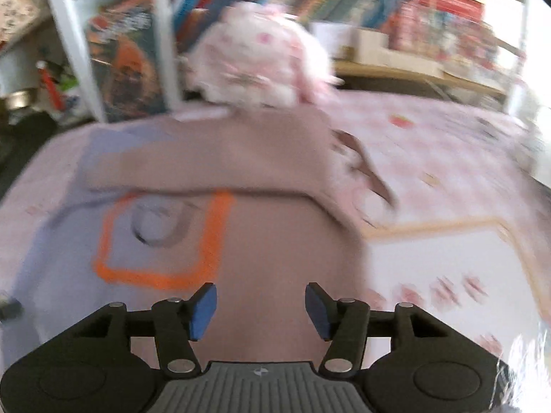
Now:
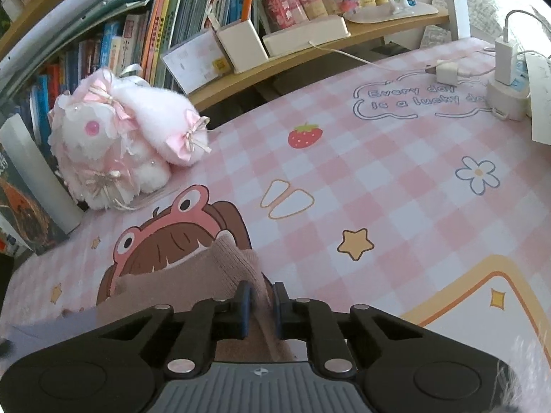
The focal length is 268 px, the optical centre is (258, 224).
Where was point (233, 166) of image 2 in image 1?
[349, 117]
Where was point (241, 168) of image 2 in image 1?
[356, 120]
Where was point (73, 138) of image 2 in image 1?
[241, 36]
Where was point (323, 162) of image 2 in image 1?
[413, 139]
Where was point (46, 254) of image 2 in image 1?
[122, 123]
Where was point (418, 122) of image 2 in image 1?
[469, 145]
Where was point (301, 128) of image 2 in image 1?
[397, 116]
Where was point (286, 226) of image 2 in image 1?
[391, 160]
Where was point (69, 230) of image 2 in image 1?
[169, 107]
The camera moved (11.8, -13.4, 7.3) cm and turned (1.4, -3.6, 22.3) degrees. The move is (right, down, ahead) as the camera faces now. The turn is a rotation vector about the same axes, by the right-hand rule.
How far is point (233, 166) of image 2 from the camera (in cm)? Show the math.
In image 1: (349, 117)
Lens distortion: too large to triangulate
Depth: about 28.8 cm
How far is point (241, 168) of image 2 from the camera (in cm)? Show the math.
In image 1: (356, 120)
Lens distortion: too large to triangulate
Depth: about 28.0 cm
